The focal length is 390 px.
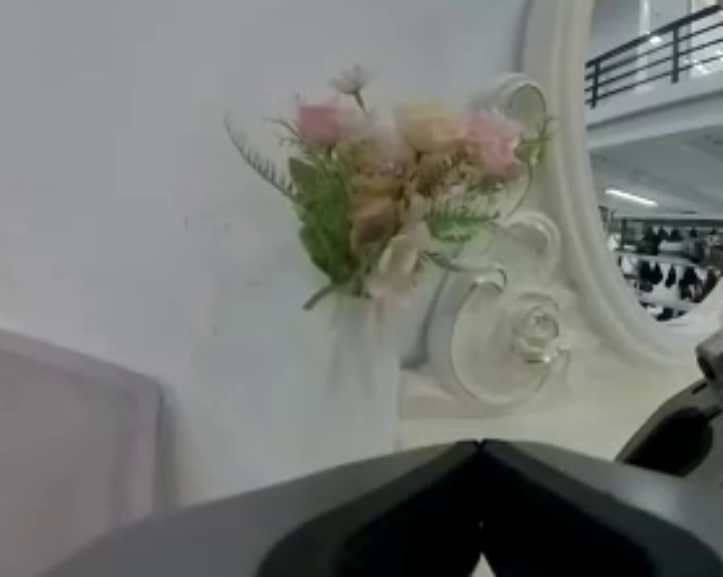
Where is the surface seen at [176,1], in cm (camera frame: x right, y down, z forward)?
(-18.3, -24.7, 30.7)

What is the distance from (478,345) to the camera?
348mm

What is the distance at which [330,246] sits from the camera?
0.226 metres

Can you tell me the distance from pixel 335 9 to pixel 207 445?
0.414m

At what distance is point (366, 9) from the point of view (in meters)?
0.325

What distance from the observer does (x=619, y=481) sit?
0.067m

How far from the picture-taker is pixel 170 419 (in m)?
0.355

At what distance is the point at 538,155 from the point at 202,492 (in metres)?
0.450

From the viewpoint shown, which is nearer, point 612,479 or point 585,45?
point 612,479

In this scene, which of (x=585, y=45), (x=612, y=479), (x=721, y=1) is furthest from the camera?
(x=721, y=1)

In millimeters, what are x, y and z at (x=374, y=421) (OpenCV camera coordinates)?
(7, 96, 285)

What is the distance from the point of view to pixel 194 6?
12.19 inches

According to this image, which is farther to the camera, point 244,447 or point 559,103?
point 244,447

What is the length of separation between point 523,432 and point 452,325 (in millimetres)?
145

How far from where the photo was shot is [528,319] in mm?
336

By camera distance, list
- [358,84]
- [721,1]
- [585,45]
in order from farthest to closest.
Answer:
[721,1] > [585,45] > [358,84]

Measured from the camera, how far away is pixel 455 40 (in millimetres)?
337

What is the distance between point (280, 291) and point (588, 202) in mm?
300

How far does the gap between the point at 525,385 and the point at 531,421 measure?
0.046 meters

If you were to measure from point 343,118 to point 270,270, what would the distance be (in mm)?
161

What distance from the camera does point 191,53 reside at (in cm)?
31.7

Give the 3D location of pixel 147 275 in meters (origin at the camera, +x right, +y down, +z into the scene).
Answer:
(-0.185, -0.009, 0.341)

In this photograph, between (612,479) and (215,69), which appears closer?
(612,479)
